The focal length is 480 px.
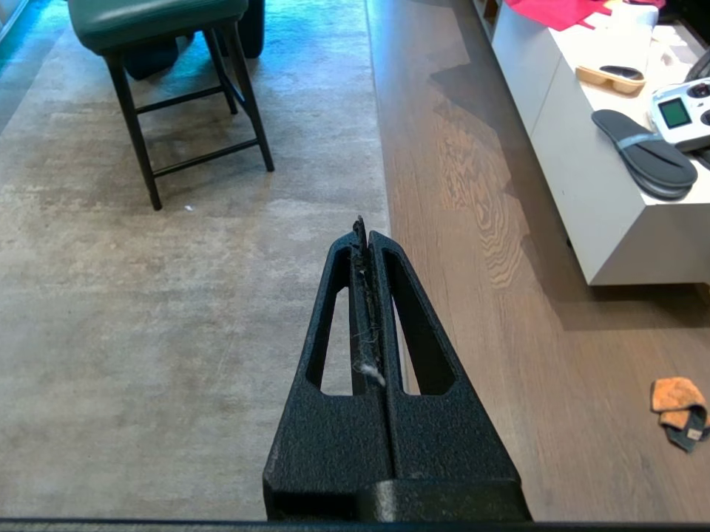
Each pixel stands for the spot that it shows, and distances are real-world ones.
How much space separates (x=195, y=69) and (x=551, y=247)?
1.627 metres

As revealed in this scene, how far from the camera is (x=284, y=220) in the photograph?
152.9 centimetres

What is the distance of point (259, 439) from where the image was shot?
111.6 cm

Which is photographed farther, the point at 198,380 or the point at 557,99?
the point at 557,99

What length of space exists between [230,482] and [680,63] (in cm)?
157.0

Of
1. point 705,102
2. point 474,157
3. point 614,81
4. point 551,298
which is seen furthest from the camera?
point 474,157

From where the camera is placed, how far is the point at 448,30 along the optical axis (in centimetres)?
225.5

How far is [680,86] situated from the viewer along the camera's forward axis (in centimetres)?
115.8

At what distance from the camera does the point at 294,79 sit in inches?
79.04

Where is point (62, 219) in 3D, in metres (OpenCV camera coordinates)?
(-0.976, -0.155, 1.520)

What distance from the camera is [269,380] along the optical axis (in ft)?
3.947

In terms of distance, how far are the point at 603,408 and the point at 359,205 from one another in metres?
0.888

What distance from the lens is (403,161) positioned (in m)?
1.706

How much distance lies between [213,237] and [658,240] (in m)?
1.192

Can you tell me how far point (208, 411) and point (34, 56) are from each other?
2004mm

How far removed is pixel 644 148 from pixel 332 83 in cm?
127.3

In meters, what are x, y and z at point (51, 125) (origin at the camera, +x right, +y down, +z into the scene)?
(-1.211, -0.561, 1.818)

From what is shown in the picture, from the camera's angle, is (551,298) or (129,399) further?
(551,298)

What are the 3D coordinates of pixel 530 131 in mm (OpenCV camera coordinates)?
(577, -446, 1629)

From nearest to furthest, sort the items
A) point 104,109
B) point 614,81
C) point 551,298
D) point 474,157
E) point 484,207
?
point 614,81
point 551,298
point 484,207
point 474,157
point 104,109

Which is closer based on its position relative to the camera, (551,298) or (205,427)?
(205,427)

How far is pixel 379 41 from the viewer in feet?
7.182

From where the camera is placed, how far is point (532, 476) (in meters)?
1.080
